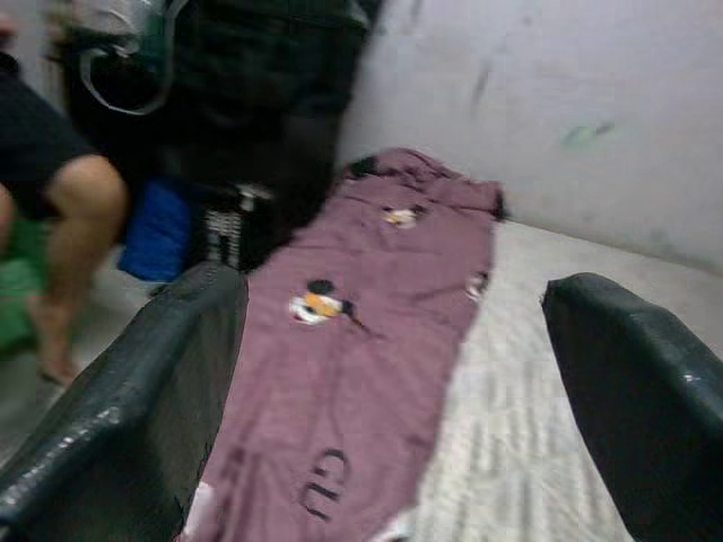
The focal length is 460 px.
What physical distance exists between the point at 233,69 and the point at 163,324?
106.1 cm

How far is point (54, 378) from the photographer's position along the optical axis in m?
1.02

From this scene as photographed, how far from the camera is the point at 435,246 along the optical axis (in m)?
1.00

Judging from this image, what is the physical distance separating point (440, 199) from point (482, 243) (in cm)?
22.6

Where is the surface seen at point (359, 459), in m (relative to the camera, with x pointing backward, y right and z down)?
(-0.504, 0.000, 0.208)

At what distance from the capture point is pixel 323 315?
0.74 m

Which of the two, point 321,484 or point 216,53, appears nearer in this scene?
point 321,484

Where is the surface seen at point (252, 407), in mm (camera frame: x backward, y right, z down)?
(-556, -130, 167)

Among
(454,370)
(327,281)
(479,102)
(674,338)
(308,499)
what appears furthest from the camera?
(479,102)

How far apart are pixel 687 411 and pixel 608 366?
0.060ft

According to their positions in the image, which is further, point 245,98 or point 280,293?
point 245,98

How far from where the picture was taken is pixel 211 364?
0.08m

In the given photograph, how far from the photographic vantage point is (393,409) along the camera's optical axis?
0.58 m

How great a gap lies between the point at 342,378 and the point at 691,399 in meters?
0.58

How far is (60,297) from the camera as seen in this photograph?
97.7 cm

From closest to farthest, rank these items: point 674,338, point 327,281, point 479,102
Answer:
point 674,338 → point 327,281 → point 479,102

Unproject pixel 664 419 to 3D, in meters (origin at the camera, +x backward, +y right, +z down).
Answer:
(-0.064, 0.043, 0.021)

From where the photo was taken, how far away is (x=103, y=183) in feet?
2.88

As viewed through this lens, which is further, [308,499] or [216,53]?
[216,53]

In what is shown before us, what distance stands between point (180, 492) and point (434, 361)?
2.051ft

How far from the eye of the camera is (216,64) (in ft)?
3.30

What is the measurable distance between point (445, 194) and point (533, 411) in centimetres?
71.6

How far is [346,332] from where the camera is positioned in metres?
0.71
